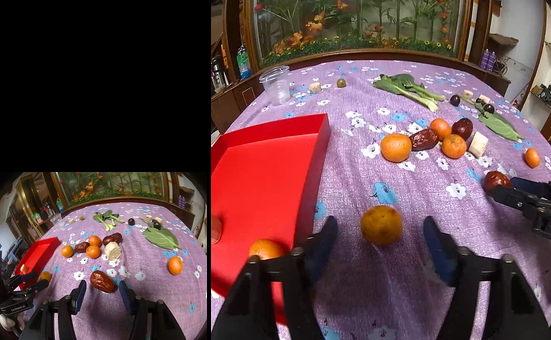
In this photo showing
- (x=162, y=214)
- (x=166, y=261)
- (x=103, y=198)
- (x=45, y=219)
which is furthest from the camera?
(x=45, y=219)

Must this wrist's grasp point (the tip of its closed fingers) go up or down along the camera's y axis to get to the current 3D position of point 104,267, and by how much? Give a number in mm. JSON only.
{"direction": "up", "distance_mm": 24}

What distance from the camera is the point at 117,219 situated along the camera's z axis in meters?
0.28

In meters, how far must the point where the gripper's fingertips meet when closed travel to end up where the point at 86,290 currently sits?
0.04

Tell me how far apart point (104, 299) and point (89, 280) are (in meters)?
0.05

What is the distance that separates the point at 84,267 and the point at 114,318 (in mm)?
121

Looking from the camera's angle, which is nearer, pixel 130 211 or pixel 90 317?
pixel 90 317

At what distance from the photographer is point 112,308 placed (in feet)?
0.36

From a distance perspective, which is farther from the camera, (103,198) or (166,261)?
(103,198)

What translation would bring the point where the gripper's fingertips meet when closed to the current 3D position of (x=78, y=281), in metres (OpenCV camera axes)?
(-0.050, 0.006, 0.026)

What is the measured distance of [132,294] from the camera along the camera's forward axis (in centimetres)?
8.3

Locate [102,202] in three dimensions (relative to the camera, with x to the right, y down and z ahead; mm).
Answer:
(4, -921, 999)

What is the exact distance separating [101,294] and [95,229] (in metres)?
0.22

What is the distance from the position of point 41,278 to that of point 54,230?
0.39 metres

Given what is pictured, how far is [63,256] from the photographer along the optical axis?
20.2 cm

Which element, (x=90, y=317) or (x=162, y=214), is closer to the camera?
(x=90, y=317)

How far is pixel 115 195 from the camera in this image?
35.68 inches

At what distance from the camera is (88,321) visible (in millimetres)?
102

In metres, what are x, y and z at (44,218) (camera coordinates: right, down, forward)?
(-1.263, -0.922, 1.202)

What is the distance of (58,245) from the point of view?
0.27 meters

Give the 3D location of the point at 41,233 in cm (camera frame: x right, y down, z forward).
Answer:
(-164.5, -76.1, 159.0)

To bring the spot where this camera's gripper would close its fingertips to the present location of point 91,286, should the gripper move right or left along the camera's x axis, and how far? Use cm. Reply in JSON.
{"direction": "left", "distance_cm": 2.0}

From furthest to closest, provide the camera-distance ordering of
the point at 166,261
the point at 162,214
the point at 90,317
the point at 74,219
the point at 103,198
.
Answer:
the point at 103,198 → the point at 74,219 → the point at 162,214 → the point at 166,261 → the point at 90,317

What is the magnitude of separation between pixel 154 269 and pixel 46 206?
214.3 centimetres

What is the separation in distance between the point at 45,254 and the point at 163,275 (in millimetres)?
328

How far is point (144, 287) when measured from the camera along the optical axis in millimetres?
119

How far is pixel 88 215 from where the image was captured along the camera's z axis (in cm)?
40.8
